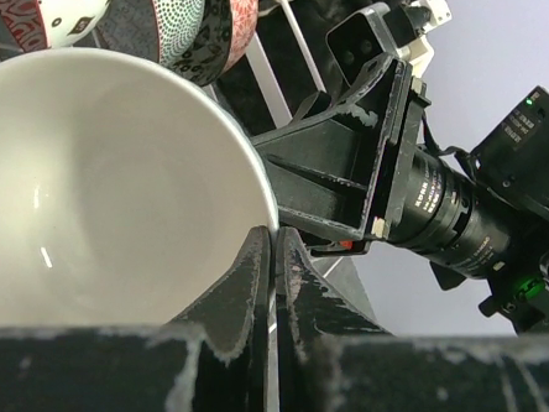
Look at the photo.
Of the spot at pixel (156, 281) and the spot at pixel (396, 194), the one farther from the camera is the spot at pixel (396, 194).
Along the camera's viewing axis, the spot at pixel (215, 260) is 0.172 meters out.
Measured point to point, the spot at pixel (215, 260) and the spot at pixel (228, 292) are 0.078 meters apart.
